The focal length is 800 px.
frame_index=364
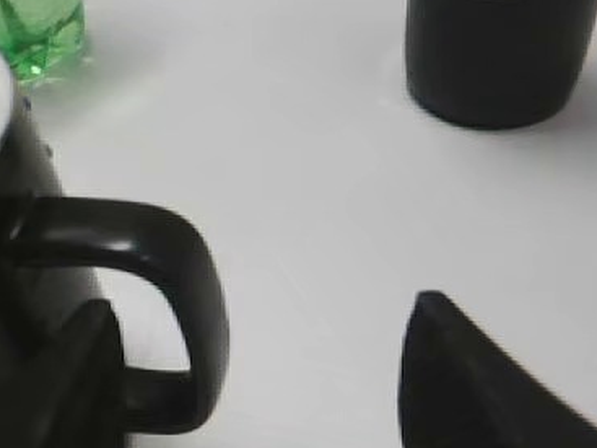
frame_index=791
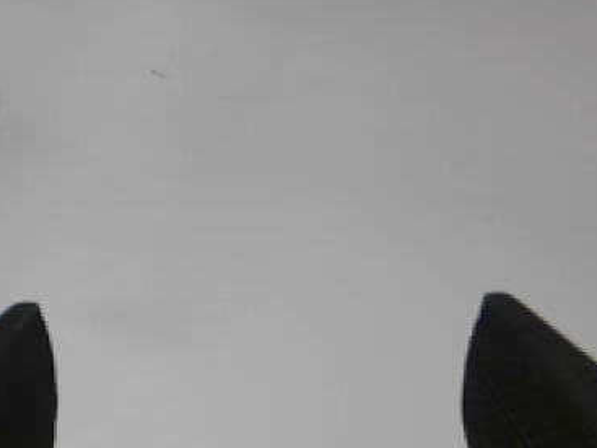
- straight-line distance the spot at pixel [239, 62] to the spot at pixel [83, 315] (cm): 18
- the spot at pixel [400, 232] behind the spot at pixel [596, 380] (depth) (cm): 29
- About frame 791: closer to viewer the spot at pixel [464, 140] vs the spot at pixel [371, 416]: spot at pixel [371, 416]
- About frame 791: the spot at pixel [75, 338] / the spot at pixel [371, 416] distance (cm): 13
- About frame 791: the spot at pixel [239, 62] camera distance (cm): 45
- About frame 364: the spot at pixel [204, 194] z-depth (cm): 24
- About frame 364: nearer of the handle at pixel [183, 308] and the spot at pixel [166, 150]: handle at pixel [183, 308]
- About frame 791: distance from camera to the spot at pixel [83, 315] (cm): 35
